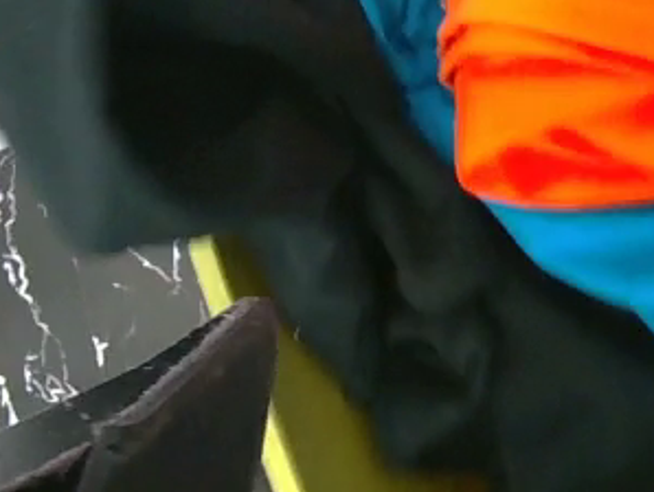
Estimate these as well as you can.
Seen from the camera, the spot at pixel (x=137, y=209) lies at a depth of one hundred eighty-one millimetres.
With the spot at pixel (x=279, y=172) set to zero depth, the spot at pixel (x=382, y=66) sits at thirty-eight millimetres.
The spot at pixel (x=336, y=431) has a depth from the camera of two hundred seventy-one millimetres.
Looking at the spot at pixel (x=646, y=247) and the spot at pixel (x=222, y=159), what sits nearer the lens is the spot at pixel (x=222, y=159).
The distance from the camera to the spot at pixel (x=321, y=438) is two hundred sixty-three millimetres.
